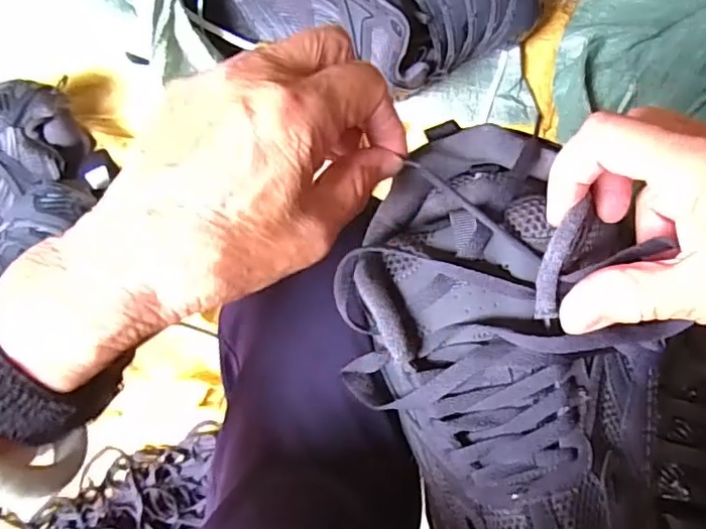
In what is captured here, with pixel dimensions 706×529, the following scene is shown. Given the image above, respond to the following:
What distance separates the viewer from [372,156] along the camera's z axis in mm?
253

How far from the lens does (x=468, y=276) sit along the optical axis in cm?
25.2

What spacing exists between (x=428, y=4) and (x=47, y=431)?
1.882ft

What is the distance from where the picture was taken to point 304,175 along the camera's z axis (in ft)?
0.701

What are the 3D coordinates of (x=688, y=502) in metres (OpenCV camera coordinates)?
(0.365, 0.259, 0.603)

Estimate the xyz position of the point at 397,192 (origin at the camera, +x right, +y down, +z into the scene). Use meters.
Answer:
(0.025, -0.037, 0.303)

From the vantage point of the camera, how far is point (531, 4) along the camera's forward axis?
0.663 meters

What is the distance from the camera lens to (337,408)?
12.55 inches

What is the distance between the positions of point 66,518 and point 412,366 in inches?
27.89

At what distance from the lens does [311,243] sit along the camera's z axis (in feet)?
0.740

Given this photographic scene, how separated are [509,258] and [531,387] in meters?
0.056

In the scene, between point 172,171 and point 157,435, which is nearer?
point 172,171

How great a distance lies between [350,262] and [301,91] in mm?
86

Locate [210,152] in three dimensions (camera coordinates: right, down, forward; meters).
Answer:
(-0.047, -0.039, 0.208)

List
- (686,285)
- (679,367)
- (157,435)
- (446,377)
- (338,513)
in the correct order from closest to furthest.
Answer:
(686,285) → (446,377) → (338,513) → (679,367) → (157,435)

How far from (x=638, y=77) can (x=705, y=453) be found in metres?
0.451

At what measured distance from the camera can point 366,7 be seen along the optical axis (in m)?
0.601

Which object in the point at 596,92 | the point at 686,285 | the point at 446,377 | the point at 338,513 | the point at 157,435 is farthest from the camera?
the point at 157,435

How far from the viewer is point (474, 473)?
26.1 centimetres

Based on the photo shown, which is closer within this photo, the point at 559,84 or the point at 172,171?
the point at 172,171

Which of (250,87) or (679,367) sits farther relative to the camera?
(679,367)

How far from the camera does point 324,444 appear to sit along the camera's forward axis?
12.43 inches

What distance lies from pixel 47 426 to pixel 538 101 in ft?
2.223
